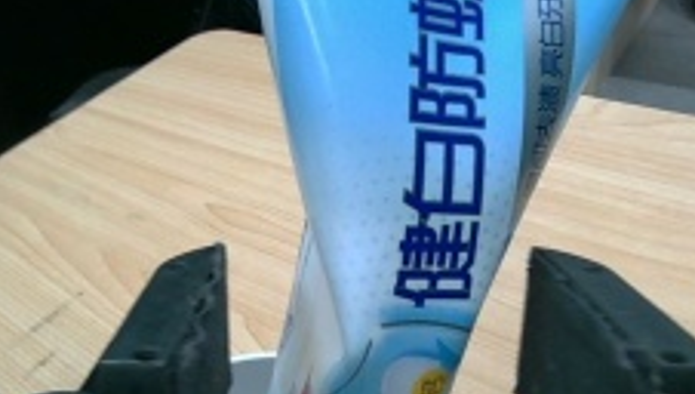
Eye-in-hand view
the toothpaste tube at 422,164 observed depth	7 cm
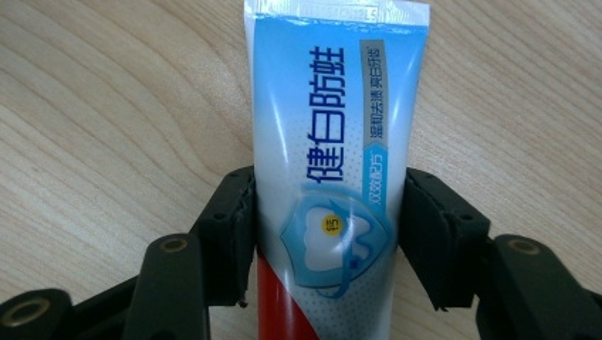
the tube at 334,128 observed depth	8 cm
